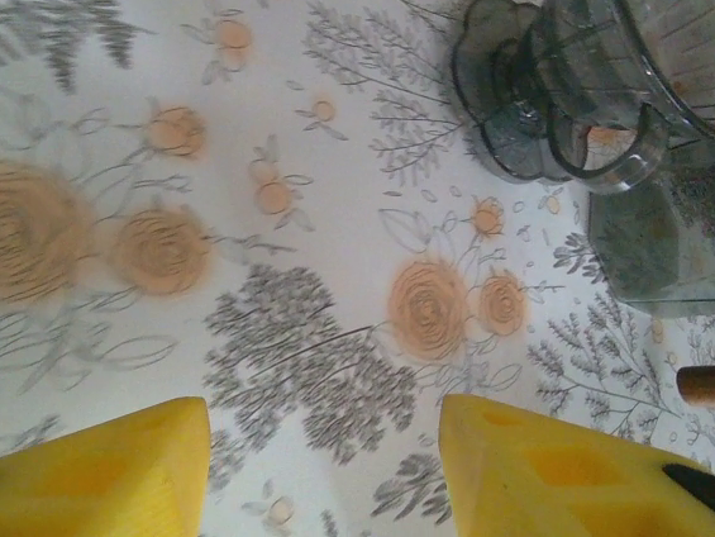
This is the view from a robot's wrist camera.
What's the lateral misalignment of the wooden handle relative to the jaws, in mm? Roughly is fine. Tell me briefly.
For the wooden handle: 183mm to the right.
Robot self-check: advance 190mm in gripper direction; still short of the wooden handle? Yes or no?
no
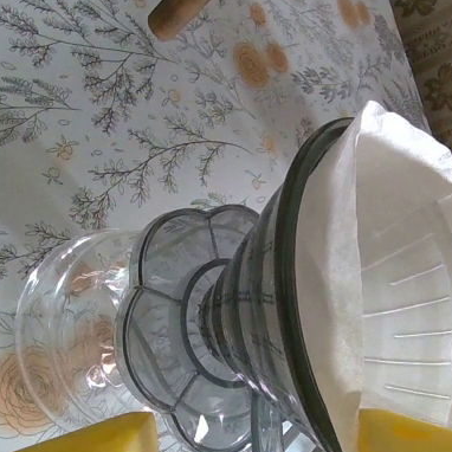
What's the lateral misalignment of the white paper coffee filter relative to the jaws, in mm? Roughly is fine. Tell me briefly.
For the white paper coffee filter: 52mm to the right.
Robot self-check: advance 200mm in gripper direction; still short of the white paper coffee filter? Yes or no?
no
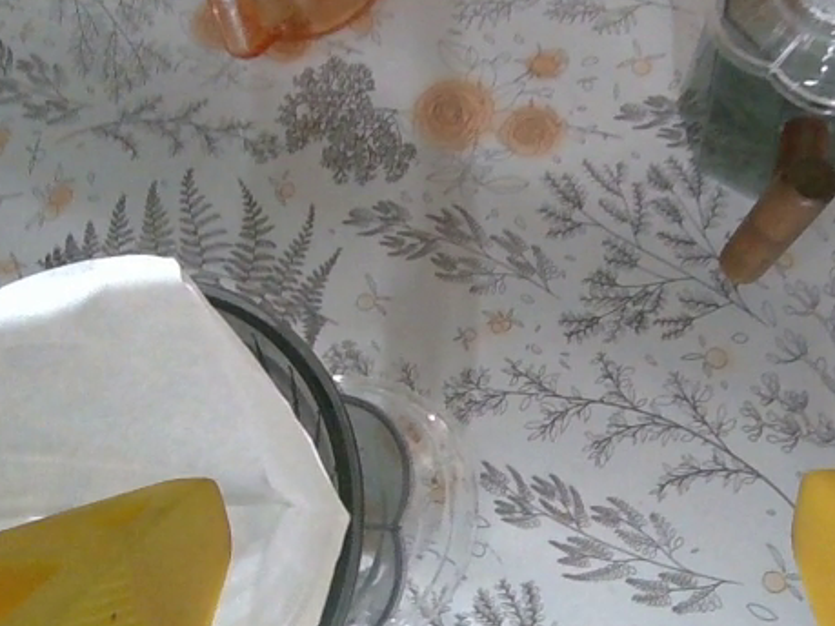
What's the lateral misalignment of the flowered table cover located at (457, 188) relative to the jaws, in mm? Roughly is fine. Tell me briefly.
For the flowered table cover: 21mm to the left.
Robot self-check: advance 600mm in gripper direction; still short of the flowered table cover? Yes or no?
no
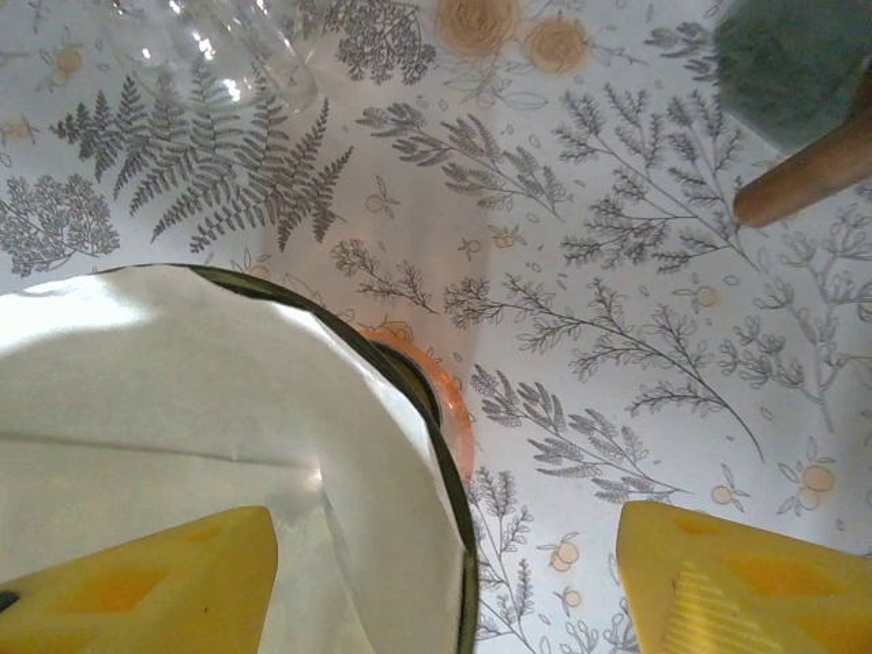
What's the lateral misalignment of the wooden handle located at (837, 160) relative to the jaws, in mm? Roughly is fine. Tell me briefly.
For the wooden handle located at (837, 160): 130mm to the right.
Robot self-check: advance 60mm in gripper direction; still short of the wooden handle located at (837, 160)? Yes or no?
yes
